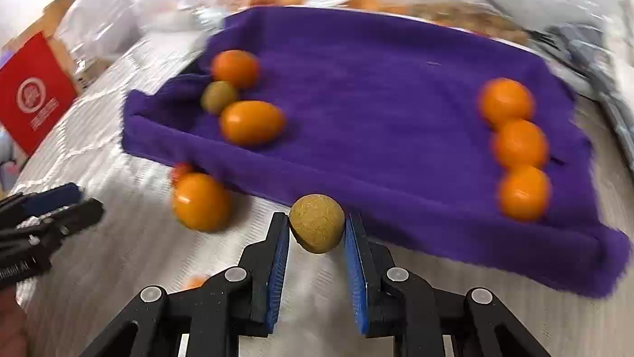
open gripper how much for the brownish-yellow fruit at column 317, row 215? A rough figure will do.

2 cm

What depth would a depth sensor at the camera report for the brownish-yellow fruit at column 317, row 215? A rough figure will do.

11 cm

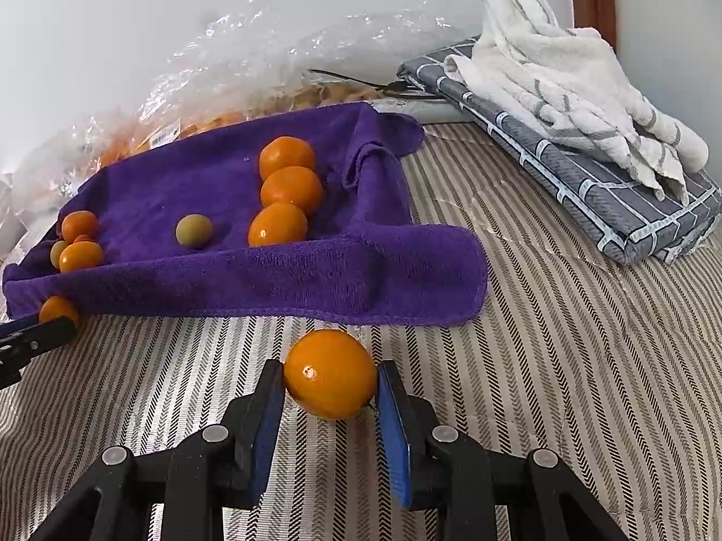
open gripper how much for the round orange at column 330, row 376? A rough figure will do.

3 cm

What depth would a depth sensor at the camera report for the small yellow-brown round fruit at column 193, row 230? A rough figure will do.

21 cm

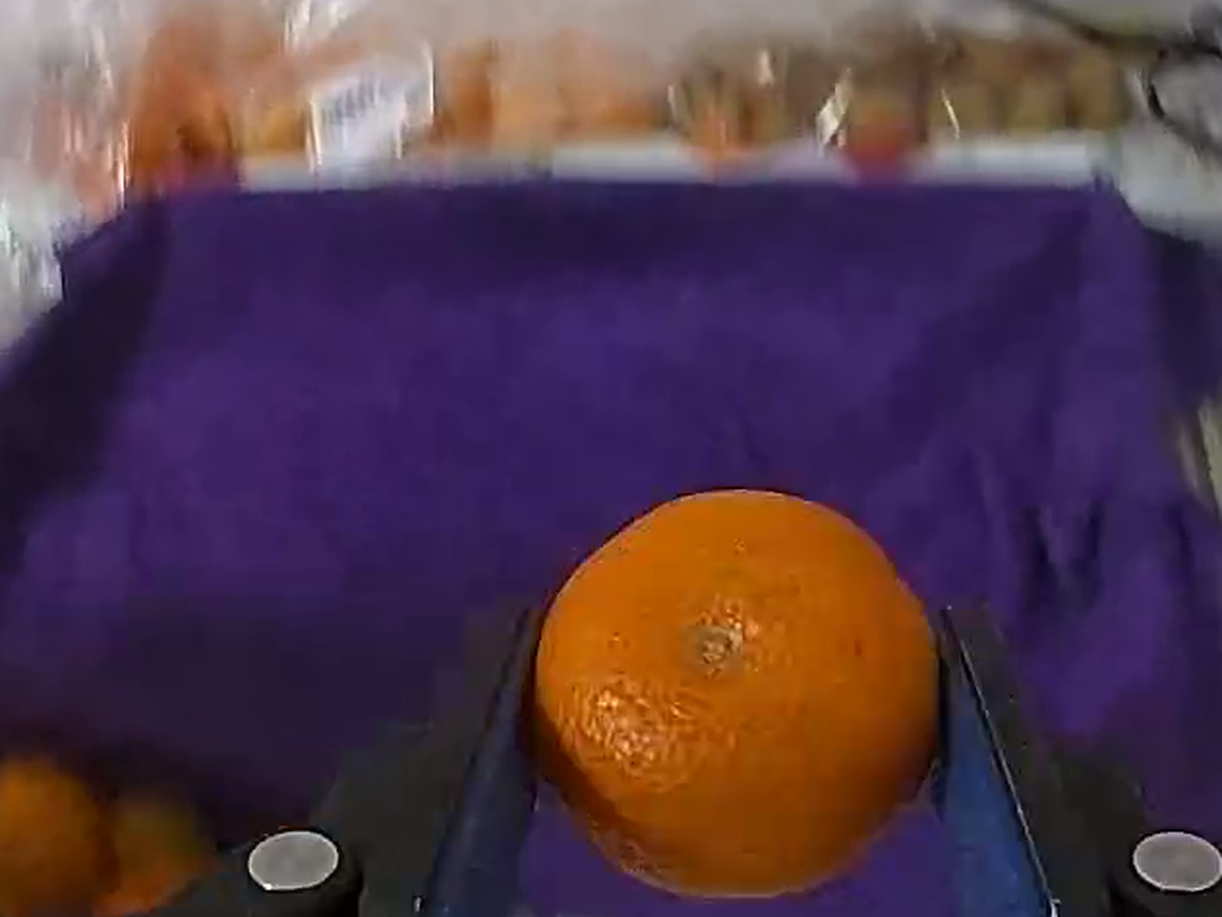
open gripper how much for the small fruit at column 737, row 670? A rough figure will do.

4 cm

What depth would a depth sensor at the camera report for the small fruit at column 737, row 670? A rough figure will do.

10 cm

